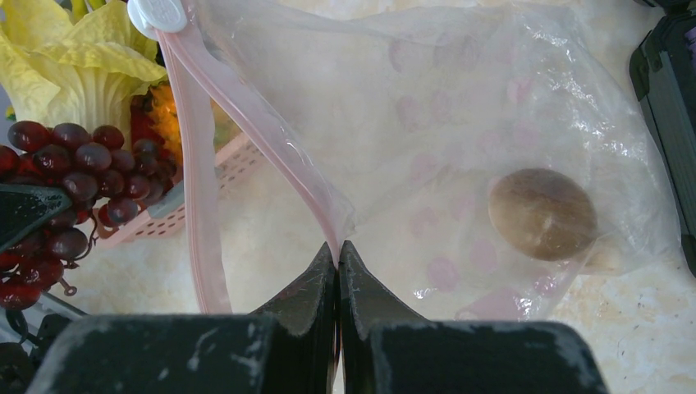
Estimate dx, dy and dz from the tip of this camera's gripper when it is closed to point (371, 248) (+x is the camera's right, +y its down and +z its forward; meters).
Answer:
(0.027, 0.028, 0.201)

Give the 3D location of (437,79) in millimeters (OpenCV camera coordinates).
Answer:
(89, -120, 353)

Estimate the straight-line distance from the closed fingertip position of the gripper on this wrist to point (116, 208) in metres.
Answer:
0.200

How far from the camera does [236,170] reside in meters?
0.366

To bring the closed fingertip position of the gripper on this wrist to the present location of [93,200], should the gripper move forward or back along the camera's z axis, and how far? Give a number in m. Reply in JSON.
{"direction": "forward", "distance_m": 0.097}

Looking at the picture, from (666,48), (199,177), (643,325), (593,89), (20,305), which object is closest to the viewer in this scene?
(199,177)

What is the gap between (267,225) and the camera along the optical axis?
1.260 ft

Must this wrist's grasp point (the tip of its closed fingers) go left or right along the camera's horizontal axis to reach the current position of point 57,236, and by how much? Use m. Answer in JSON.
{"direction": "left", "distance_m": 0.180}

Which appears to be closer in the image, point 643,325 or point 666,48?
point 666,48

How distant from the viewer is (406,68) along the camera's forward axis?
1.192ft

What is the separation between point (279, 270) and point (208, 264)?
231mm

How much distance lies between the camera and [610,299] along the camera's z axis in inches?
11.43

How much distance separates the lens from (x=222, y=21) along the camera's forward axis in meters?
0.388

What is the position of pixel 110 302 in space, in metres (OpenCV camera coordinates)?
(-0.291, 0.126, 0.430)

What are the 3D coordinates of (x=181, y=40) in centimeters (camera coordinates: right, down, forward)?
(-5.5, -5.3, 11.6)

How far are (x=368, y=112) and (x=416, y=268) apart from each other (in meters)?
0.165

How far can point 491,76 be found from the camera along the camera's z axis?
339 mm

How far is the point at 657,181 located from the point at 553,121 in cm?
9.4

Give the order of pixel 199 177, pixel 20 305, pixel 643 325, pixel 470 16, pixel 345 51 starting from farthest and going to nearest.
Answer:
pixel 345 51 > pixel 470 16 > pixel 643 325 > pixel 20 305 > pixel 199 177

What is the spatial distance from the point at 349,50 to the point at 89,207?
0.282m

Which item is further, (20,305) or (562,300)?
(562,300)

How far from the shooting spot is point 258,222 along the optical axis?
38.8 cm

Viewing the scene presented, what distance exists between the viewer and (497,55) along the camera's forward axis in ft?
1.116

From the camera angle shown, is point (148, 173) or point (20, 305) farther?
point (148, 173)

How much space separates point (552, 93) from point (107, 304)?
54.4cm

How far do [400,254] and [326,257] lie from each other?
0.228m

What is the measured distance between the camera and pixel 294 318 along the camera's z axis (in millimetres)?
74
